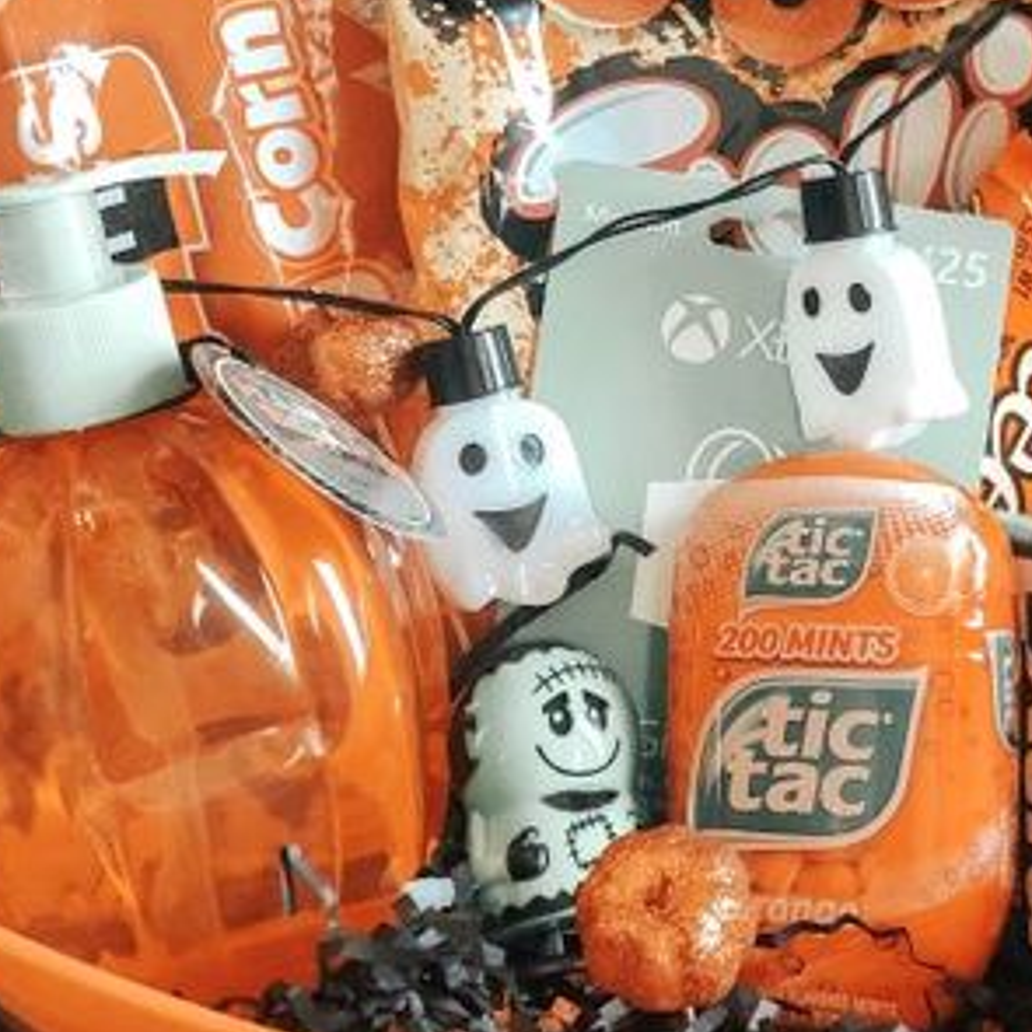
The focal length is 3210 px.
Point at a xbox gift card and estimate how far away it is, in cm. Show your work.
Pixel: (711, 379)
Opposite edges: (550, 631), (900, 211)
Span in the image = √((900 − 550)² + (631 − 211)²) = 547 px
True span ≈ 11.4 cm
Distance = focal length × true span / span in the image = 3210 × 11.4 / 547 = 66.9 cm
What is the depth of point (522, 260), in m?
0.679
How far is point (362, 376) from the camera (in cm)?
62.7
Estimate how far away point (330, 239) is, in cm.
69.5
